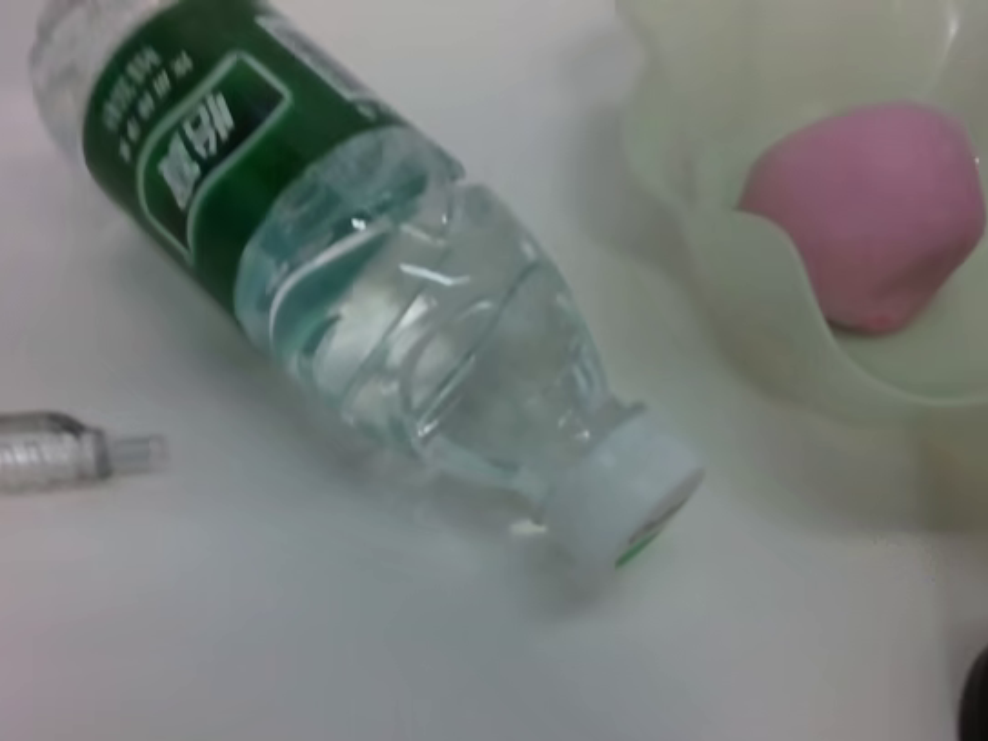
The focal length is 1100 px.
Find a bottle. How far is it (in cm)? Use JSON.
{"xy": [386, 281], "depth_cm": 22.0}
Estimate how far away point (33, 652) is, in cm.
20.7
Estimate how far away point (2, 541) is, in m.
0.218
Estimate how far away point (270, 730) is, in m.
0.208
